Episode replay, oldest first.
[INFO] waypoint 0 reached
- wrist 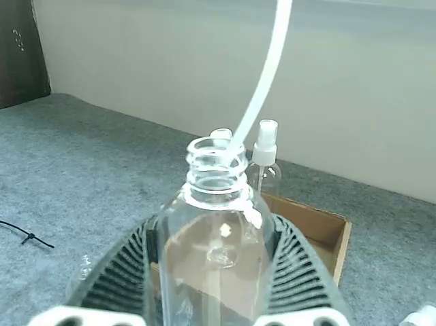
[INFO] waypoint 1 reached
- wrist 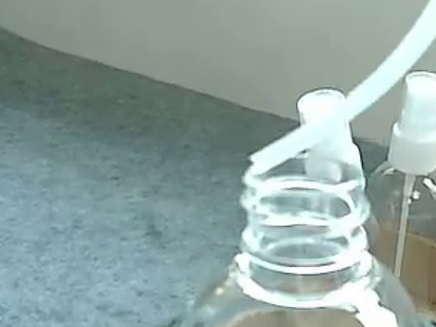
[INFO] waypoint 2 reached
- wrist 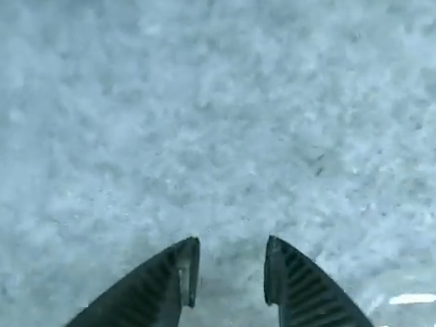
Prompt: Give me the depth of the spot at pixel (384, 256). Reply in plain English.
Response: About 5.0 inches.

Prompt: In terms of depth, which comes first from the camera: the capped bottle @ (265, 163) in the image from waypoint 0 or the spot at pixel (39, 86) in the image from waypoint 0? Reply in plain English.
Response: The capped bottle @ (265, 163) in the image from waypoint 0 is the nearer one.

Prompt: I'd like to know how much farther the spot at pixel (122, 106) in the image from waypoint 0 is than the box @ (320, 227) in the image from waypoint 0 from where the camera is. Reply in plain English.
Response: Looks like 12.0 inches.

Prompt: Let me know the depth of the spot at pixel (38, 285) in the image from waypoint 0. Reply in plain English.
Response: 11.1 inches or so.

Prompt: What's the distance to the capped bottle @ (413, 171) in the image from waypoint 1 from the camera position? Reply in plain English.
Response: Approximately 10.9 inches.

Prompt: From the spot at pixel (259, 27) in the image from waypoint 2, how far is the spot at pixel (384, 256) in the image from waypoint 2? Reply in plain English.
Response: My estimate is 3.0 inches.

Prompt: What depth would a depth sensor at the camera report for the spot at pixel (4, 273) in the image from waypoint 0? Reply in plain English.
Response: It's 11.5 inches away.

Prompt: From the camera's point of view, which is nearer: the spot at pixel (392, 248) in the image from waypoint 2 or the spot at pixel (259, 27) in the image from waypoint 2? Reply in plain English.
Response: The spot at pixel (259, 27) in the image from waypoint 2 is closer.

